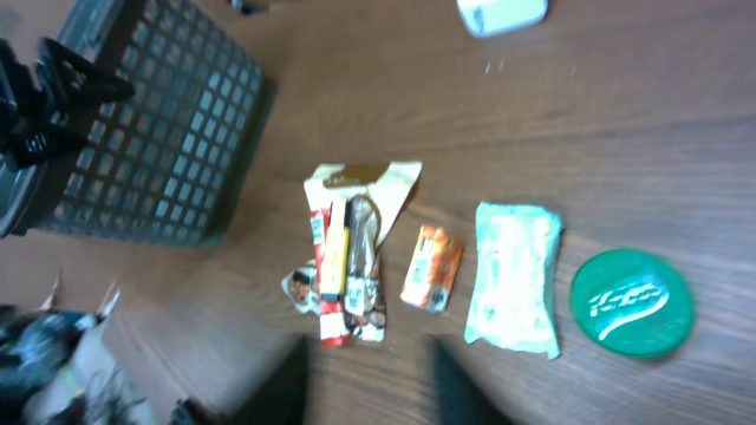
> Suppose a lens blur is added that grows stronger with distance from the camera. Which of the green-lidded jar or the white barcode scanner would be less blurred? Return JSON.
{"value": "the green-lidded jar"}
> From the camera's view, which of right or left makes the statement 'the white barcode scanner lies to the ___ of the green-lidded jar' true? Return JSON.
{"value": "left"}
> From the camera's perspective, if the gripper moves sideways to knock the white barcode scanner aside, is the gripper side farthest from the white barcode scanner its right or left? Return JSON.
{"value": "left"}
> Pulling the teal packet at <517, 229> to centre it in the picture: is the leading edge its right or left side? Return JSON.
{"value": "left"}
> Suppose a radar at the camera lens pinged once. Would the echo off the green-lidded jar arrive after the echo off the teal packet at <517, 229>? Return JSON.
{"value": "no"}
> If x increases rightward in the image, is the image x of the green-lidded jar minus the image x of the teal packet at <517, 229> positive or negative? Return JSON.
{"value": "positive"}
